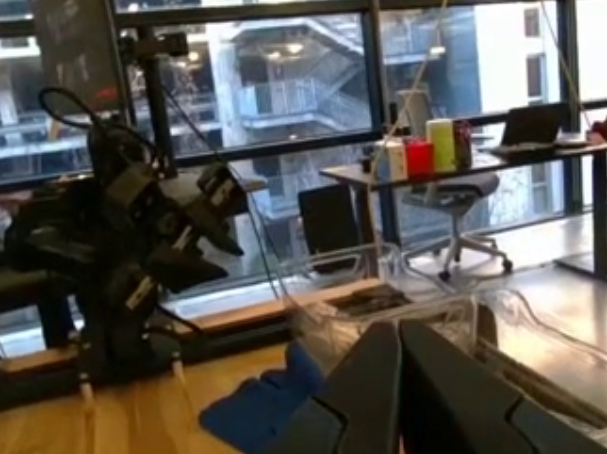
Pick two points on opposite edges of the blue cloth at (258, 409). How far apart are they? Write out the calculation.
Real size ≈ 13.1 cm
Opposite edges: (220, 438), (317, 365)
Size in pixels = sqrt((317 - 220)^2 + (438 - 365)^2) = 121 px
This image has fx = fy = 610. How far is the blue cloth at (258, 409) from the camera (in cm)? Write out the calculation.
Depth = focal length * real size / size in pixels = 610 * 13.1 / 121 = 66.0 cm
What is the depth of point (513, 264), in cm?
383.1
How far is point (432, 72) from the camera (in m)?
4.16
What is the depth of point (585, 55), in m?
4.60
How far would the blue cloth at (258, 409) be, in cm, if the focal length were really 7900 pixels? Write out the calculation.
Depth = focal length * real size / size in pixels = 7900 * 13.1 / 121 = 855.3 cm
